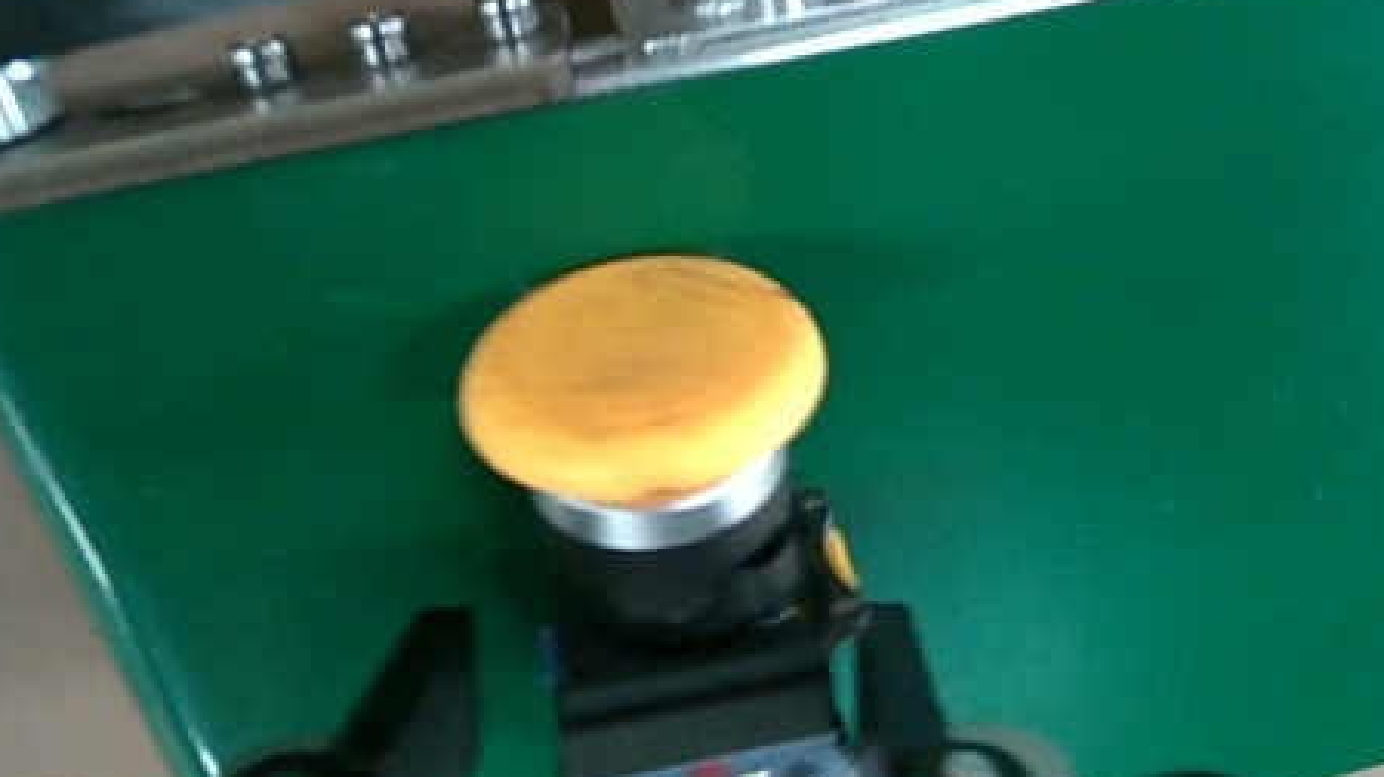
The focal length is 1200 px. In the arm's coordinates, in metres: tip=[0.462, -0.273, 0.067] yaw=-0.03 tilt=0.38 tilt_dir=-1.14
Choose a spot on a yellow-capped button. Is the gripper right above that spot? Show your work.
Yellow-capped button: at (642, 383)
Spot straight below the gripper: (665, 668)
Offset right in the picture ≈ -0.001 m
Offset up in the picture ≈ 0.052 m
Picture right, in the arm's axes = (cos(yaw), sin(yaw)) = (cos(-0.03), sin(-0.03)) = (1.000, -0.030)
Picture up, in the arm's axes = (-sin(yaw), cos(yaw)) = (0.030, 1.000)
Move = offset right × picture right + offset up × picture up = -0.001 × (1.000, -0.030) + 0.052 × (0.030, 1.000) = (0.001, 0.052) m
Target = tip + move = (0.462, -0.273) + (0.001, 0.052) = (0.463, -0.221) m
Distance to move = √(0.001² + 0.052²) = 0.052 m
Lined up (within 0.02 m)? 0.052 ≥ 0.02, so no
